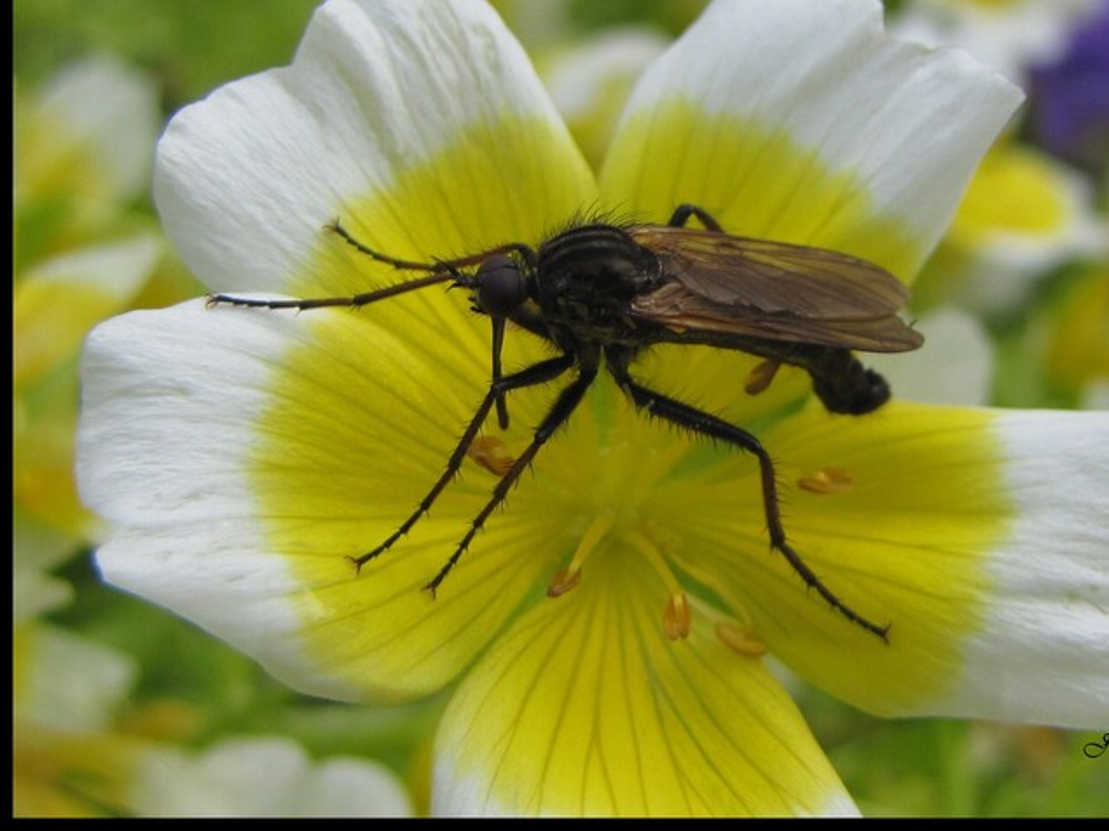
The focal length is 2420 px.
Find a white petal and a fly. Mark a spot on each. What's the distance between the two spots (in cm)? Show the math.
White petal: pixel (297, 489), depth: about 6.6 cm
Fly: pixel (648, 309), depth: about 6.9 cm
Gap across the image: about 1.1 cm
Depth gap = 6.9 - 6.6 = 0.3 cm
Straight-line distance = sqrt(gap across the image^2 + depth gap^2) = sqrt(1.1^2 + 0.3^2) = 1.1 cm
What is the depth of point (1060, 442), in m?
0.068
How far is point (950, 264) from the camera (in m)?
0.104
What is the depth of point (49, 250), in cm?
8.5
